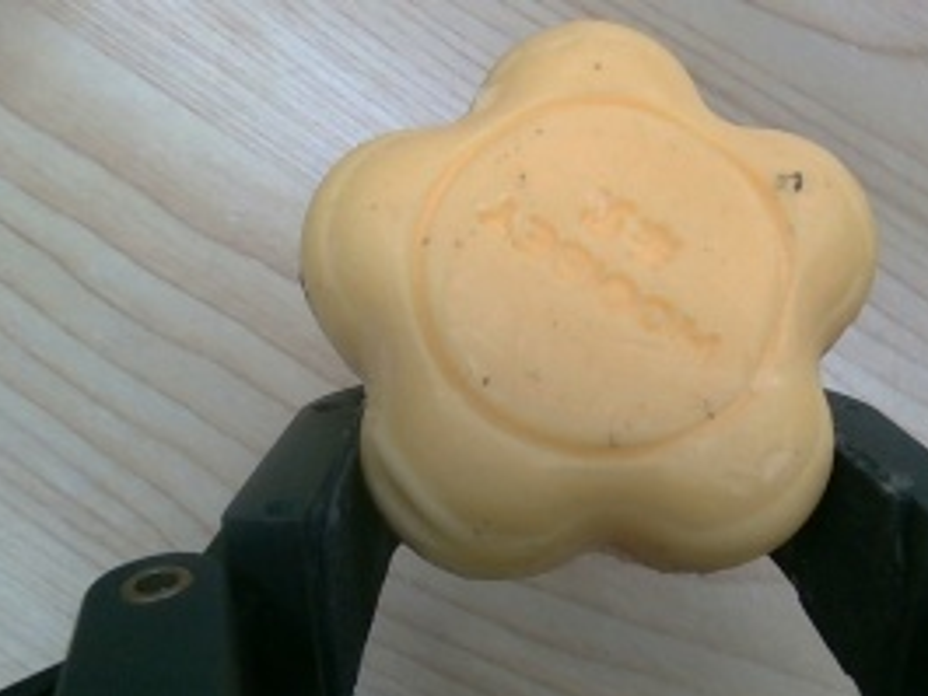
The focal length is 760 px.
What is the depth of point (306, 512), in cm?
6.6
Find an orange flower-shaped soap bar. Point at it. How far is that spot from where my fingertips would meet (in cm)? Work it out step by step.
Where the fingertips would meet: pixel (598, 463), depth ≈ 11.2 cm
Orange flower-shaped soap bar: pixel (586, 253), depth ≈ 6.3 cm
Forward = object depth − fingertip depth = 6.3 − 11.2 = -4.9 cm
Right of the fingertips ≈ -0.5 cm
Down from the fingertips ≈ -2.0 cm
Straight-line distance = √(forward² + right² + down²) = √((-4.9)² + (-0.5)² + (-2.0)²) = 5.3 cm
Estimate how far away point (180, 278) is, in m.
0.15
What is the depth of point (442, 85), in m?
0.14
